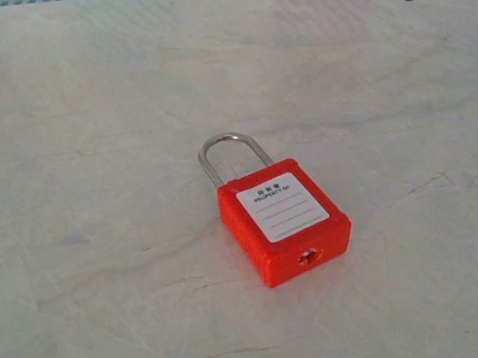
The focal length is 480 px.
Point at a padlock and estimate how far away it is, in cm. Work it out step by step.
Pixel: (285, 223)
Edges: (228, 227), (306, 175)
Apparent span = √((306 − 228)² + (227 − 175)²) = 94 px
Real span ≈ 4.0 cm
Depth = focal length × real span ÷ apparent span = 480 × 4.0 ÷ 94 = 20.4 cm
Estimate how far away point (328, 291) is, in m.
0.190
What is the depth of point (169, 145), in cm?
25.6
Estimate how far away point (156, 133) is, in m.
0.263
